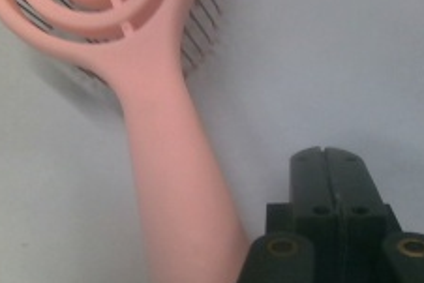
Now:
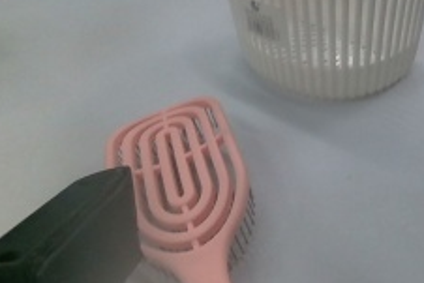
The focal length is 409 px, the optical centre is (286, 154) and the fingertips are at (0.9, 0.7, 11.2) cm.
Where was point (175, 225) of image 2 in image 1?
[92, 0]
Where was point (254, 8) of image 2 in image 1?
out of view
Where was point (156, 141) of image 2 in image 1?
out of view
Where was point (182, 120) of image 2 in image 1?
out of view
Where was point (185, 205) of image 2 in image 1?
out of view
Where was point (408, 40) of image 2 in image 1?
out of view
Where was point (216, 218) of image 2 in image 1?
out of view
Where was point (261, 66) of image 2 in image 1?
out of view
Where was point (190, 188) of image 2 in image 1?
out of view
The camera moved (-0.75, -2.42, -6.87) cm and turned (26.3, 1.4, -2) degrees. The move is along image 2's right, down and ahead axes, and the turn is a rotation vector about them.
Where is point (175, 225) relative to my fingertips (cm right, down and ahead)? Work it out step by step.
Match in image 1: (92, 0)
Lens distortion: small
Without the rotation = (92, 0) rotated by (-26.3, -1.4, 2) degrees = (94, 188)
Disparity in x = 94 - 175 = -81 px
Pixels from centre = 94 - 286 = -192 px
Depth = (focal length × move right - pixels from centre × move ahead) / disparity = (409 × (-0.75) - (-192) × (-6.87)) / (-81) = (-306.75 - 1319.04) / (-81) = -1625.79 / (-81) = 20.1 cm
Right of the camera = (x - centre x) × depth / focal length = (175 - 286) × 20.1 / 409 = -5.5 cm
Down from the camera = (y - centre y) × depth / focal length = (225 - 154) × 20.1 / 409 = 3.5 cm
Offset = (right, down, depth) - fingertips = (-5.5, 3.5, 20.1) - (0.9, 0.7, 11.2) = (-6.4, 2.8, 8.9) cm
Would the fingertips close on that exact spot? no
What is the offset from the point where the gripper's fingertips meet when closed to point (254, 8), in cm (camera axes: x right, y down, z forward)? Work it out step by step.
Match in image 1: out of view, so can't triangulate
Depth by eye ≈ 27.0 cm
Right of the camera = (x - centre x) × depth / focal length = (254 - 286) × 27.0 / 409 = -2.1 cm
Down from the camera = (y - centre y) × depth / focal length = (8 - 154) × 27.0 / 409 = -9.6 cm
Offset = (right, down, depth) - fingertips = (-2.1, -9.6, 27.0) - (0.9, 0.7, 11.2) = (-3.0, -10.3, 15.8) cm
Would the fingertips close on that exact spot? no
